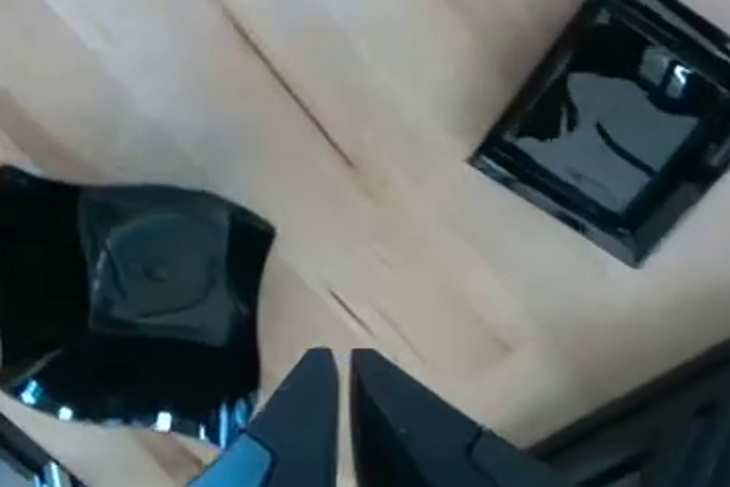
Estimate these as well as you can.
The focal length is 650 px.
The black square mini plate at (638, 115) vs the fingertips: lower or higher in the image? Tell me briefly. In the image, the black square mini plate at (638, 115) appears higher than the fingertips.
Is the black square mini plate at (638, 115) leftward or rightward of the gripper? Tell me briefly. Right for the black square mini plate at (638, 115).
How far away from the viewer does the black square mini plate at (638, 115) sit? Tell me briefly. Depth: 0.174m.
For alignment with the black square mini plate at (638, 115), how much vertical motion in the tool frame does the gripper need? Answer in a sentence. It's 0.035m up.
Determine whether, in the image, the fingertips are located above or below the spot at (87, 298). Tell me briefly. In the image, the fingertips are below the spot at (87, 298).
